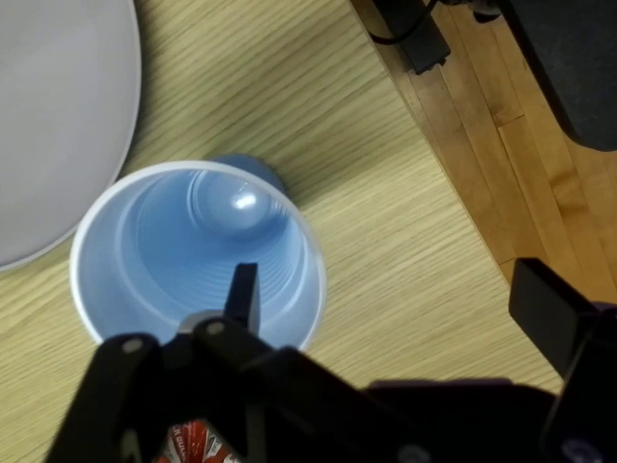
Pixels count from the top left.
**what is distance of the spot at (205, 339) to the camera**
4.4 inches

**Work out whether the spot at (79, 426) or the spot at (480, 145) is the more distant one.**
the spot at (480, 145)

**i need the depth for the spot at (444, 319)**
12.3 inches

**What is the distance between the camera and the spot at (438, 116)?**
40.2 inches

**How far does the camera sit from the spot at (92, 126)?**
10.5 inches

**Tell me the distance from the viewpoint to the spot at (302, 127).**
10.8 inches

**How far apart are the spot at (92, 126) and the spot at (302, 127) in real space, point to point?**
4.7 inches

